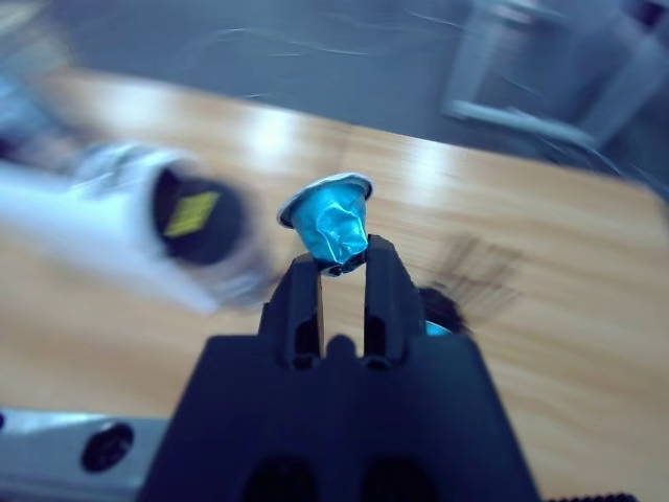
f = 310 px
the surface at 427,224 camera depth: 49.9 cm
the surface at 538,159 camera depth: 158.5 cm
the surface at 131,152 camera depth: 25.6 cm
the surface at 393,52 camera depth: 190.7 cm
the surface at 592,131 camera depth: 168.2 cm
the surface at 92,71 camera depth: 173.7 cm
